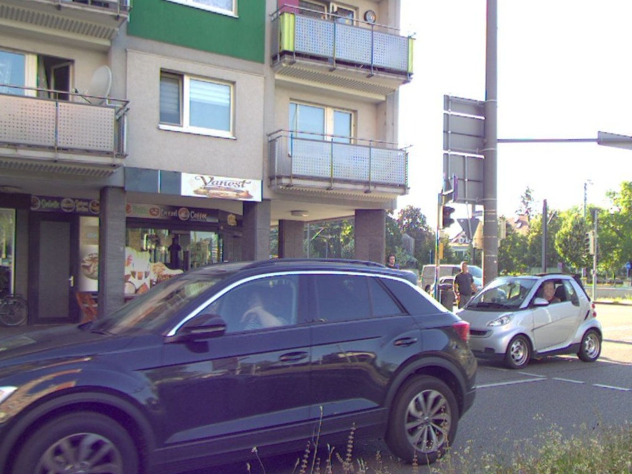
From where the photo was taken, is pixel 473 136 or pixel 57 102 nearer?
pixel 57 102

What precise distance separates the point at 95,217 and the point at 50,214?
2292 mm

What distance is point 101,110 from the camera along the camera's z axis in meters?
12.2

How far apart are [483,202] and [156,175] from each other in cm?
1041

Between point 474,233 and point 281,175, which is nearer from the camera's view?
point 281,175

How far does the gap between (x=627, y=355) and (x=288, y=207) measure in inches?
397

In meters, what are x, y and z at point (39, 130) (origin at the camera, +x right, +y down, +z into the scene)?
(-5.23, -1.93, 11.74)

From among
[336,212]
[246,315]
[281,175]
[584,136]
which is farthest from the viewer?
[584,136]

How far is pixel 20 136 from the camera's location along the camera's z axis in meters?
11.6

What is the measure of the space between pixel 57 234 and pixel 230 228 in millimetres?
5156

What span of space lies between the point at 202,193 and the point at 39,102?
183 inches

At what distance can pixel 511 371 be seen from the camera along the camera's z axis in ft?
29.7

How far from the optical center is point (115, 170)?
13357 millimetres

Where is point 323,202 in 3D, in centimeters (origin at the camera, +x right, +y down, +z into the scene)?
(22, -91, 1692)

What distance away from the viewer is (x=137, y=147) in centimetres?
1357

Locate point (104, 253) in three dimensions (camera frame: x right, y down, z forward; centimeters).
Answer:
(-456, 34, 1329)

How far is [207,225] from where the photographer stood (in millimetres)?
17705

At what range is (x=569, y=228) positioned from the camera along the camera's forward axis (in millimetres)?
64582

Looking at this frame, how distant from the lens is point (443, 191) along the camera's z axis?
15.9 m

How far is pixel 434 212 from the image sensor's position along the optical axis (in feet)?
52.3

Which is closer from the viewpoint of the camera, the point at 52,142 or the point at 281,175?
the point at 52,142

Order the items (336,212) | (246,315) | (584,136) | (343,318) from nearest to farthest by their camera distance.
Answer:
1. (246,315)
2. (343,318)
3. (336,212)
4. (584,136)

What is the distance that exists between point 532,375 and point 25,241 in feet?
39.6
